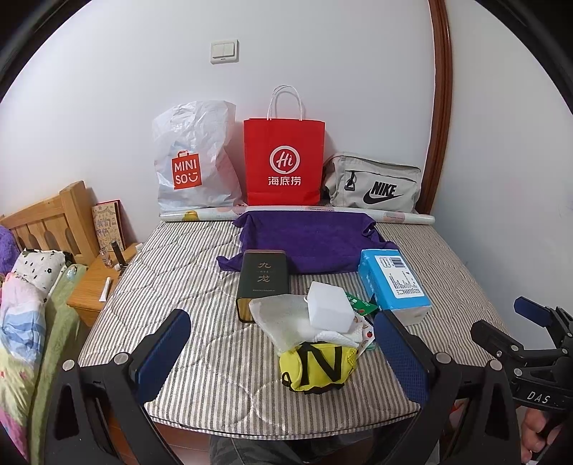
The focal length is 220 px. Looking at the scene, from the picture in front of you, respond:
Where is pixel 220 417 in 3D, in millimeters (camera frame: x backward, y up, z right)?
(-213, -218, -80)

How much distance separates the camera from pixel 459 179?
59.2 centimetres

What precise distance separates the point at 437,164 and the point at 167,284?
997mm

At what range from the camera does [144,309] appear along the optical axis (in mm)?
342

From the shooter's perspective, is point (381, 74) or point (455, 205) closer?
point (381, 74)

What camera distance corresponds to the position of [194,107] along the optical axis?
1.535 ft

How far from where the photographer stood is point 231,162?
60.8 centimetres

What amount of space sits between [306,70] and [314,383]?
2.613 ft

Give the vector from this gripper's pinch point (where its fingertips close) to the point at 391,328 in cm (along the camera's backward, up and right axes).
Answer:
(4.2, -0.2, 5.1)

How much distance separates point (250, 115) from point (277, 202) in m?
0.304

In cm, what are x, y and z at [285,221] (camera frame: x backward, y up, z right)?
(-58.5, 7.2, 0.6)

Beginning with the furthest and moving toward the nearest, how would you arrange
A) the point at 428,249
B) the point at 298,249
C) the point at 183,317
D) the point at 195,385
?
1. the point at 428,249
2. the point at 298,249
3. the point at 195,385
4. the point at 183,317

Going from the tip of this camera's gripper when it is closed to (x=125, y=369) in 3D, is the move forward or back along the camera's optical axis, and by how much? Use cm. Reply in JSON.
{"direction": "back", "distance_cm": 7.5}

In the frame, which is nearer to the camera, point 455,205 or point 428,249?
point 428,249

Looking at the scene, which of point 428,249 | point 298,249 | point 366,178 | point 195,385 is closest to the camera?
point 195,385

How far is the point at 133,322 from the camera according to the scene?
0.315 meters

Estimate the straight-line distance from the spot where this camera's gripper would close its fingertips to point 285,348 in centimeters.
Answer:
13.6

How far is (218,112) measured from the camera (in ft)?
1.625

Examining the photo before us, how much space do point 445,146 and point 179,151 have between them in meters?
0.941

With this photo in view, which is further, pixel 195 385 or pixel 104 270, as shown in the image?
pixel 104 270

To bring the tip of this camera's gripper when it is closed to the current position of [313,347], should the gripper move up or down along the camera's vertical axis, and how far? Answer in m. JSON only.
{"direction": "down", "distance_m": 0.095}

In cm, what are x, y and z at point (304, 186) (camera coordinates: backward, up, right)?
(-64.5, 18.9, 6.5)

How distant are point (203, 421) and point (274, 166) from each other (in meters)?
0.614

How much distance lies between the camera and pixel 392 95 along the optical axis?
1.884 ft

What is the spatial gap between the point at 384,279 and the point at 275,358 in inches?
8.80

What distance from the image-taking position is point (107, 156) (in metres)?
0.597

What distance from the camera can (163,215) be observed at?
580mm
